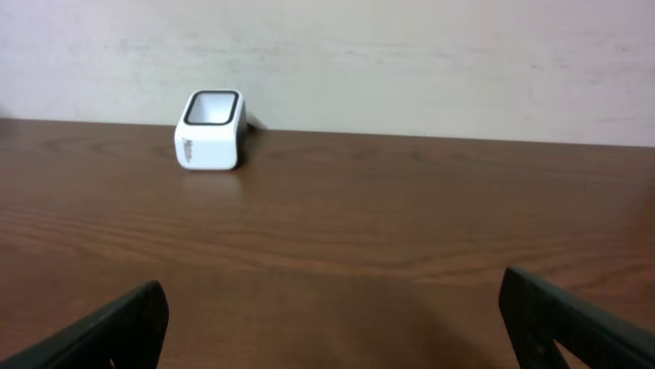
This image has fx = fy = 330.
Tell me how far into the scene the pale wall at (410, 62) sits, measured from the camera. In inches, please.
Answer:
21.4
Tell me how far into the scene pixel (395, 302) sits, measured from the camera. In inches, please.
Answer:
11.6
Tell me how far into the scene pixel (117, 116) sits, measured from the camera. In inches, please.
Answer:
25.3
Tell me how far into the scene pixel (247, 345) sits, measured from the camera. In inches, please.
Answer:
10.2
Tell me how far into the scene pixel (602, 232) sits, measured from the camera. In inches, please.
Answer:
15.0
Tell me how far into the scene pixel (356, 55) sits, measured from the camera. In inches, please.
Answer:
21.5
